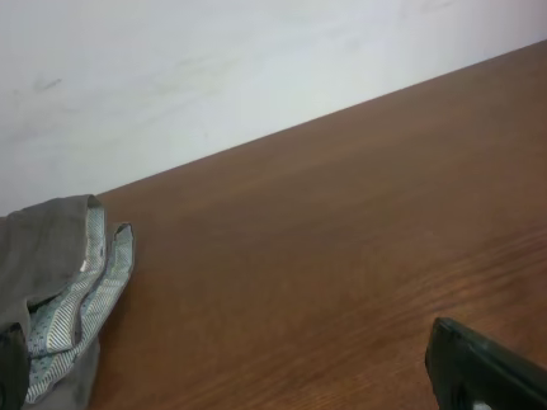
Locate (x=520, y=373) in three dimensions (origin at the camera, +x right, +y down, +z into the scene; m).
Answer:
(0.040, 0.028, 0.072)

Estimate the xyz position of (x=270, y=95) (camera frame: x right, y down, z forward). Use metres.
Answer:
(-0.005, -0.168, 0.633)

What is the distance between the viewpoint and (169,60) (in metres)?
0.554

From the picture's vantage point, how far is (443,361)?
9.3cm

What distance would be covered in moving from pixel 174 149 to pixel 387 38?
381 millimetres

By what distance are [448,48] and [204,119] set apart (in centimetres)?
43.6

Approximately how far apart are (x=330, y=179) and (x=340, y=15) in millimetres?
279

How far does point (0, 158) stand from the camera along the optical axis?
20.54 inches

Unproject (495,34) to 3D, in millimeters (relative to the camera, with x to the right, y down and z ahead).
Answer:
(383, -296, 746)

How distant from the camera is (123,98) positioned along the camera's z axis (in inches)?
21.71

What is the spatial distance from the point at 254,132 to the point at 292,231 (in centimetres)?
26.7

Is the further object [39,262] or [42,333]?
[39,262]

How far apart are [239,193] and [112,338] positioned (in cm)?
23.6

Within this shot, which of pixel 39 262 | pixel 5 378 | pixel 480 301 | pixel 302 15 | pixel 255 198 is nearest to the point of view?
pixel 5 378

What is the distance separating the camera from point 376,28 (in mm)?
653

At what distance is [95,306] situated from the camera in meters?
0.347

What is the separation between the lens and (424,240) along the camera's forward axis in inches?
15.04

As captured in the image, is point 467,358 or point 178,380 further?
point 178,380

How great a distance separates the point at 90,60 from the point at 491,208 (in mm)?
495

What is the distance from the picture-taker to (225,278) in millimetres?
387

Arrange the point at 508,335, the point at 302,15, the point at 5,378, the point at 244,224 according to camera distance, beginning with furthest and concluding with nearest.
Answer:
the point at 302,15 → the point at 244,224 → the point at 508,335 → the point at 5,378

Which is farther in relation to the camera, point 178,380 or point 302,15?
point 302,15

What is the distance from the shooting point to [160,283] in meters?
0.396
